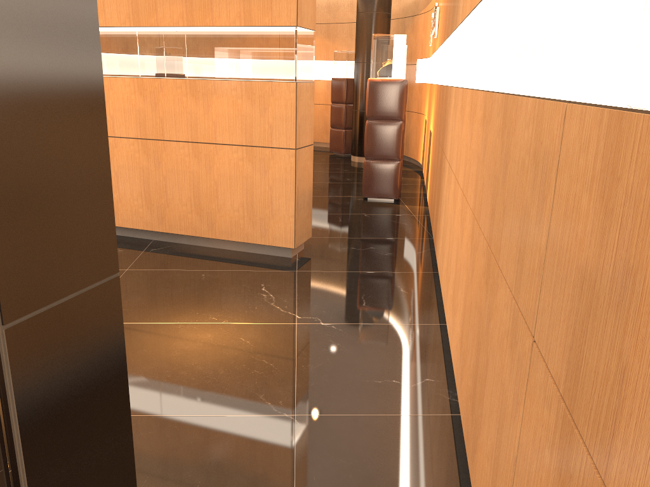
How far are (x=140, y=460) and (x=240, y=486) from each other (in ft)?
1.44

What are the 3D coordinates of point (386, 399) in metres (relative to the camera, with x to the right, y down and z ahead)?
(0.30, 0.75, 2.72)

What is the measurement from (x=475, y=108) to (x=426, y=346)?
1.40m

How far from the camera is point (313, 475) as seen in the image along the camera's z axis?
7.17 ft

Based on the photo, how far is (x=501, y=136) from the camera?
6.03ft

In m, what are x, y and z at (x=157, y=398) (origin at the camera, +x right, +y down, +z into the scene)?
(-0.80, 0.74, 2.67)

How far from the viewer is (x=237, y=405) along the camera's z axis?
2.63m

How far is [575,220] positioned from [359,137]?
9.54m

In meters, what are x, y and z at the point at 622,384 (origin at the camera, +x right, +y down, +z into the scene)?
(0.40, 0.19, 0.76)

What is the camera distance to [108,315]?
1.58m

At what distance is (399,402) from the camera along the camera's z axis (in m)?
2.69

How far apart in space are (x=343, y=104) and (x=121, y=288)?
7849mm

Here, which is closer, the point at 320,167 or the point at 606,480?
the point at 606,480

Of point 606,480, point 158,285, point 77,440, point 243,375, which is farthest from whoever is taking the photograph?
point 158,285

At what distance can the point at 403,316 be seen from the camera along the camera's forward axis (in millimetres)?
3674

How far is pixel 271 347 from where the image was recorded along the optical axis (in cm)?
321

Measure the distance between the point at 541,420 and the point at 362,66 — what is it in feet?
31.3

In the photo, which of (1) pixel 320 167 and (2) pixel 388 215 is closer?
(2) pixel 388 215

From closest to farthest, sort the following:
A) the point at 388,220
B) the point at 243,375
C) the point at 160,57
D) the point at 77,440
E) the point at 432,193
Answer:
the point at 77,440 < the point at 243,375 < the point at 160,57 < the point at 432,193 < the point at 388,220

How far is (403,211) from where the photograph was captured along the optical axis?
663 cm

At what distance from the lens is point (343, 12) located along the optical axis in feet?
38.2

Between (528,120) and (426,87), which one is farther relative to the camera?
(426,87)

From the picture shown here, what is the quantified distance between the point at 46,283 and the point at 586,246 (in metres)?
1.18
